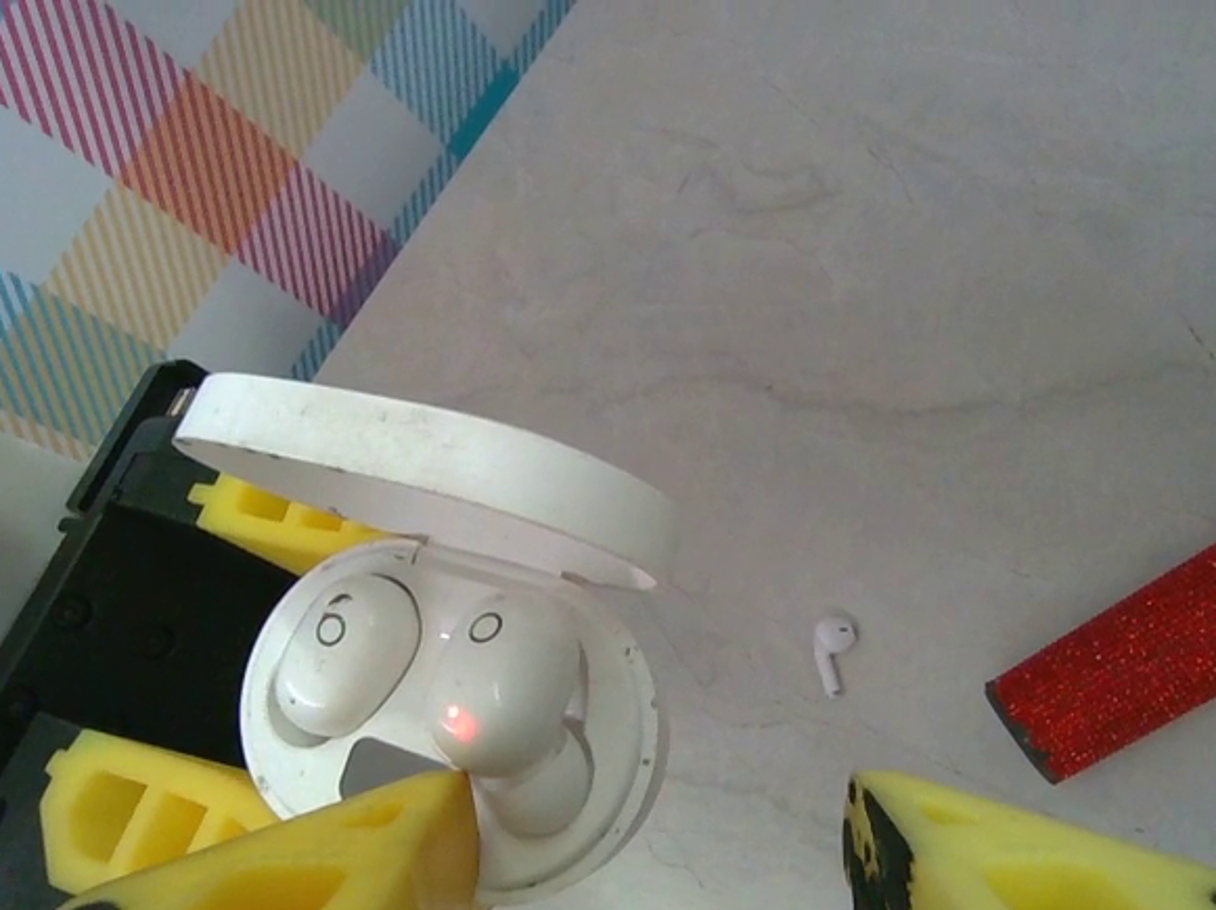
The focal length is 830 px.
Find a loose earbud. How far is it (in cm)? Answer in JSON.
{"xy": [831, 649], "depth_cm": 34.1}
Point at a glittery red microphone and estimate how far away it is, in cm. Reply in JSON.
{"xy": [1158, 649], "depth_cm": 25.6}
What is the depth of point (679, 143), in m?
0.513
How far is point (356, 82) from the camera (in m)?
0.611
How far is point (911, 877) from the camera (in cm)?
6.9
